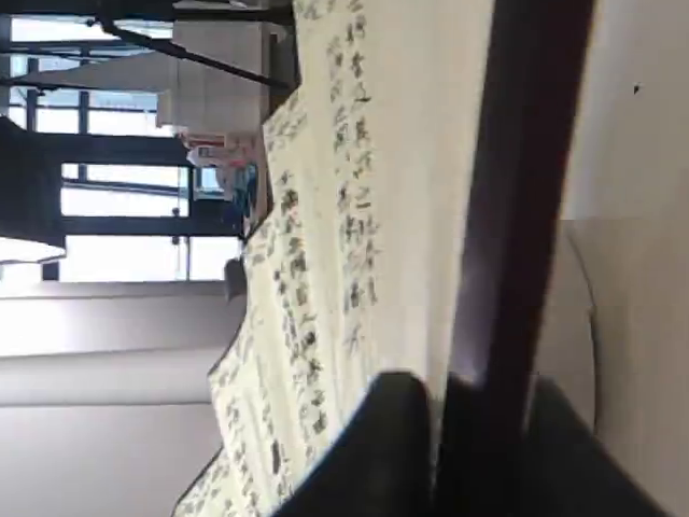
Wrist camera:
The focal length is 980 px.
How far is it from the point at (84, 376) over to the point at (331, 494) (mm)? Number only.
384
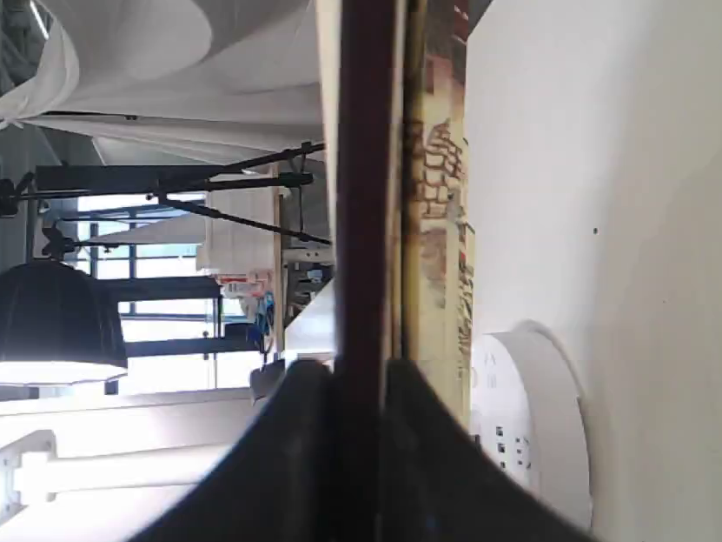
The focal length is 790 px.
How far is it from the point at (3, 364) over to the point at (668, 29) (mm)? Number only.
3518
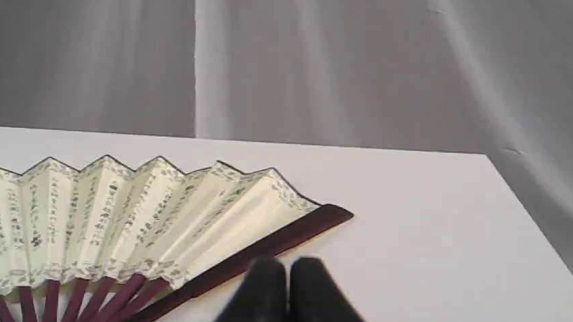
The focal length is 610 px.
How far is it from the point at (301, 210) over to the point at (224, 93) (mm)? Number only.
867
